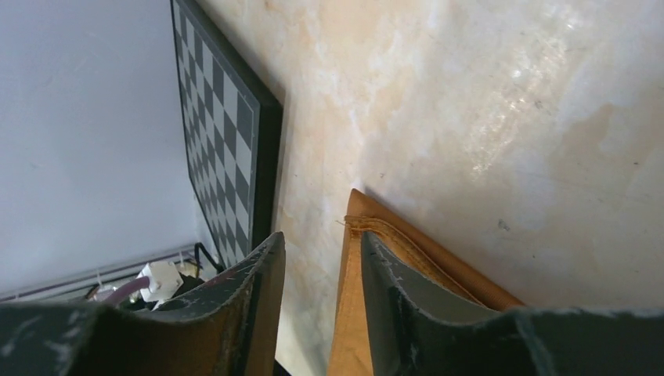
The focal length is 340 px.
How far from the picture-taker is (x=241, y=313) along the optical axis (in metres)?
0.07

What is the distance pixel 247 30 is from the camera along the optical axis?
276mm

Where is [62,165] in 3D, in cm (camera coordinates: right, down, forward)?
(-43.8, -4.0, 54.3)

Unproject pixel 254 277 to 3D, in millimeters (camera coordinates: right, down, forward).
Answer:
(-21, 24, 91)

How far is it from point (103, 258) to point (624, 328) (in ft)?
2.88

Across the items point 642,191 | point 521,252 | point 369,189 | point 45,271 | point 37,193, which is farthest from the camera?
point 45,271

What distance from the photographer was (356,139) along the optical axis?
17.6 cm

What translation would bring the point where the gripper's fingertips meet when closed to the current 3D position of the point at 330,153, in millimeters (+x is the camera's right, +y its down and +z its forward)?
(3, -42, 53)

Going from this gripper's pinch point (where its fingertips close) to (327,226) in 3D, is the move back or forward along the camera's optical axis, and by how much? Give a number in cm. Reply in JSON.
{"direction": "forward", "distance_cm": 7.6}

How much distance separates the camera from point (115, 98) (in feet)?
1.66

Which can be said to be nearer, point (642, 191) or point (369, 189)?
point (642, 191)

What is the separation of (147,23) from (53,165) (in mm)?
281

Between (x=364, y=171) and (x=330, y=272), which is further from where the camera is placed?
(x=330, y=272)

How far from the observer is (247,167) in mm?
286

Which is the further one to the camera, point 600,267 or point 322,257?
point 322,257

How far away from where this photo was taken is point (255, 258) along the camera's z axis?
0.11 m

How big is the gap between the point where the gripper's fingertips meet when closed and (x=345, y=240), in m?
0.03

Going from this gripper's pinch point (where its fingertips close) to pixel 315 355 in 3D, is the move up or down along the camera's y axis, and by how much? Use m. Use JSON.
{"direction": "down", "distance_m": 0.126}

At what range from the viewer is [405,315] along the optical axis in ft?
0.22

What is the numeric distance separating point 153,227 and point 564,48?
0.80 m

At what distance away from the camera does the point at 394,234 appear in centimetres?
15.3

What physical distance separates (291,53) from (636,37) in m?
0.18

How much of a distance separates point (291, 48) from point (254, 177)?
0.10m

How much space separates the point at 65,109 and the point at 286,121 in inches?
17.07

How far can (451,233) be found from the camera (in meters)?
0.13

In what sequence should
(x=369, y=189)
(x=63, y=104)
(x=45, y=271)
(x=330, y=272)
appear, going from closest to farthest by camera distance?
1. (x=369, y=189)
2. (x=330, y=272)
3. (x=63, y=104)
4. (x=45, y=271)

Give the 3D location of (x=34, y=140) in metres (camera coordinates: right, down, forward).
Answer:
(-0.442, -0.074, 0.497)
